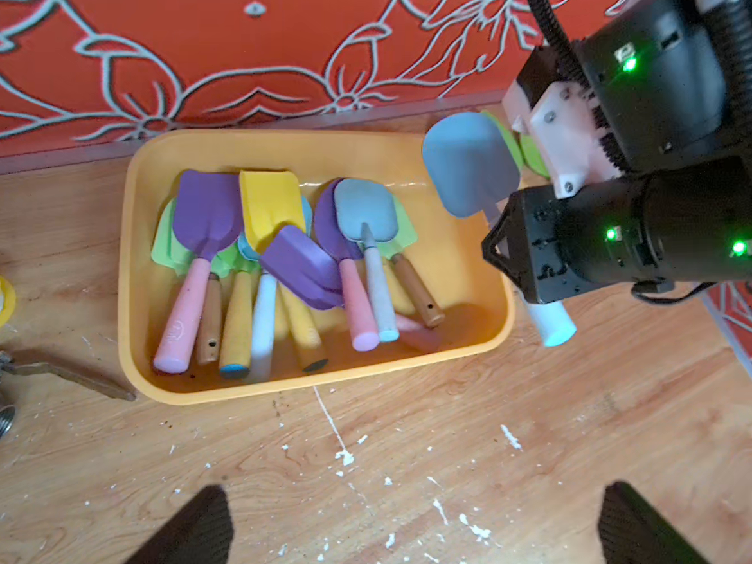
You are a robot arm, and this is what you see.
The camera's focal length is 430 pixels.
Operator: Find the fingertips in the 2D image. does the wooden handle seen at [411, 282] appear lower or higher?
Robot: The wooden handle seen at [411, 282] is higher in the 2D image.
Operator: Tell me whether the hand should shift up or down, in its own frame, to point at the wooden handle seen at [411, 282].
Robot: The gripper should go down.
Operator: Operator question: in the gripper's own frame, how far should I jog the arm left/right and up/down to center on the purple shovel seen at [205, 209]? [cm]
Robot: Shift 20.6 cm to the left and 6.6 cm down.
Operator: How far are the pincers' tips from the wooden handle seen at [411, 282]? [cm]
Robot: Around 37.8 cm, I'd say.
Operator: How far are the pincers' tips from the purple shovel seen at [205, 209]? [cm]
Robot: Around 40.7 cm, I'd say.
